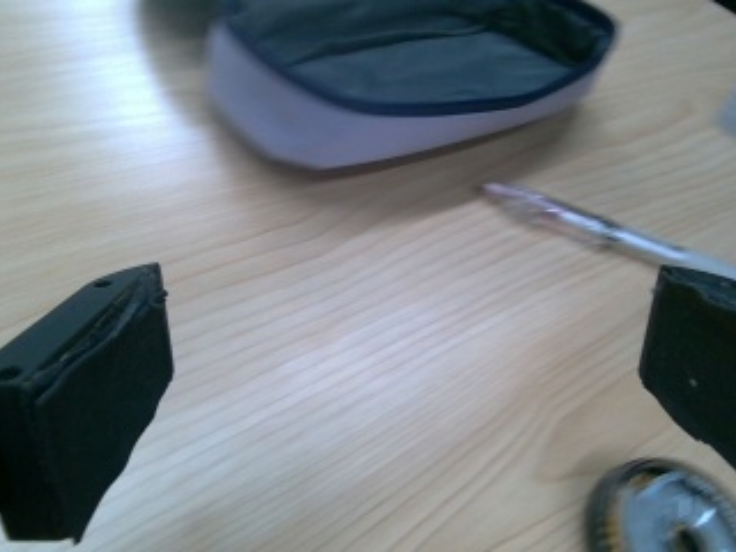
Query: How far from the camera would you say the spot at column 58, row 155 is? Report lengths in cm. Just the number.
Result: 20
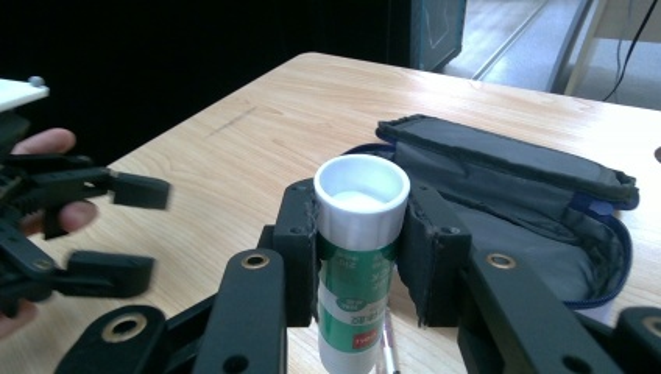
Query: How far from the camera would you say the spot at column 396, row 203 is? Report lengths in cm. Just the number.
Result: 8
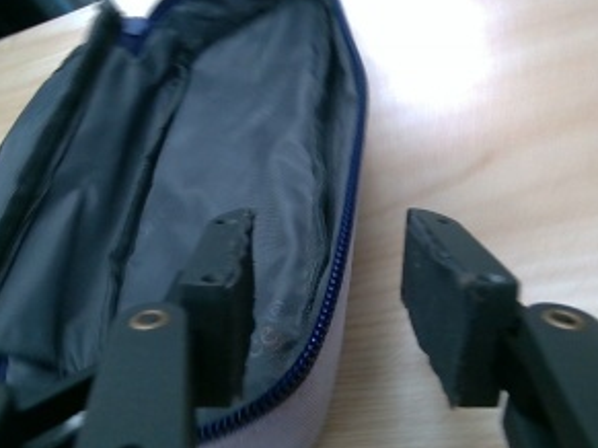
Query: How far from the camera would you say the spot at column 572, row 33 is? Report lengths in cm. Just the number.
Result: 18
